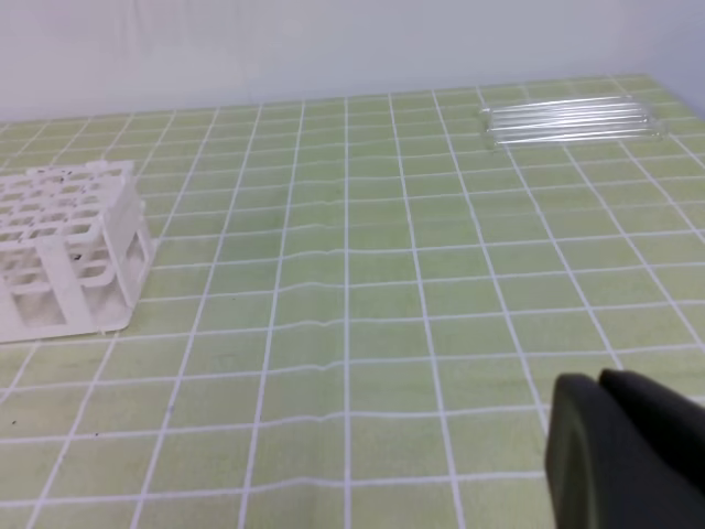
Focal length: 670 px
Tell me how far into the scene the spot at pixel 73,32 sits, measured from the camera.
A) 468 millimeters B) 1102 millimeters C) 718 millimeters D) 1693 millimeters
C
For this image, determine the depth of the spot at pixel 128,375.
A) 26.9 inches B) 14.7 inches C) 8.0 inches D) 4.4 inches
B
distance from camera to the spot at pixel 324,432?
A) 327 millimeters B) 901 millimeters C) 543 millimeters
A
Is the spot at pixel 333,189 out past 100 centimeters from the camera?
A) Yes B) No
B
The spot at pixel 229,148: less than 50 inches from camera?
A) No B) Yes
B
